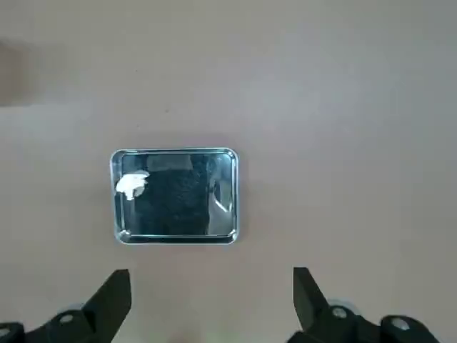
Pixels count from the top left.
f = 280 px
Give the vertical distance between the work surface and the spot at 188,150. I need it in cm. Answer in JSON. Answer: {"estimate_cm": 0.0}
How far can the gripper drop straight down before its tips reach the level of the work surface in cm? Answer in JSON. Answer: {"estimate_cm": 42.9}
